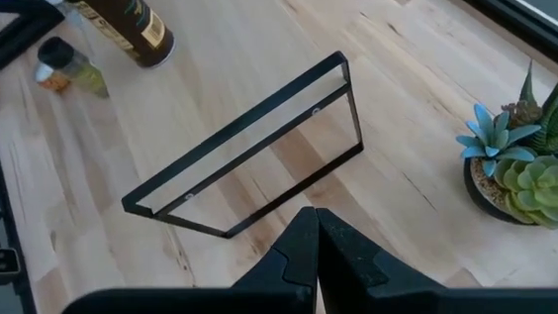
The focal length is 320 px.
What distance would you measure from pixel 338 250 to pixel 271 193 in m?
0.333

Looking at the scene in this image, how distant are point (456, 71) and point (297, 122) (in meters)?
0.241

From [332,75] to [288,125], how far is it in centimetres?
5.4

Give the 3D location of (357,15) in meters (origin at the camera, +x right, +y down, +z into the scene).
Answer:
(0.112, -0.201, 0.458)

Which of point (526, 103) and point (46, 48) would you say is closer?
point (526, 103)

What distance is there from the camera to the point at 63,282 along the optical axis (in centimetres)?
45.2

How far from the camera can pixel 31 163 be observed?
1.817 ft

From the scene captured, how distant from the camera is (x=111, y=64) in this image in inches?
13.89

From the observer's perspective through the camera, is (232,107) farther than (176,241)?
No

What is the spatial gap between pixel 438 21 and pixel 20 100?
73.6cm

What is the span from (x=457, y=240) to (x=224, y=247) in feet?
0.872

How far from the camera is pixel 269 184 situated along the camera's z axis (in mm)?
409

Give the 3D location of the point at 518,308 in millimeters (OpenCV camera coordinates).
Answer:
(26, 17, 34)

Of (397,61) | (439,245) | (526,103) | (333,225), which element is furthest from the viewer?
(397,61)

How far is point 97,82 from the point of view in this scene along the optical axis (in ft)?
1.716

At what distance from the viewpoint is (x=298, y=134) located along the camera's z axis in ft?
1.380

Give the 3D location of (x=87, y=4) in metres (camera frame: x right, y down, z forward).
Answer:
(-0.150, -0.120, 0.256)

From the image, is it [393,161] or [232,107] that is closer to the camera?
[232,107]

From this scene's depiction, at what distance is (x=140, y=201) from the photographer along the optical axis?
0.256m

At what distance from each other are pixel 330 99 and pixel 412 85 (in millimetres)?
181

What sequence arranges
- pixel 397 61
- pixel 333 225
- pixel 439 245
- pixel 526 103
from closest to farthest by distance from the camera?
pixel 333 225 → pixel 526 103 → pixel 439 245 → pixel 397 61

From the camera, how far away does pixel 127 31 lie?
0.287 metres

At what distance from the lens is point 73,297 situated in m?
0.439
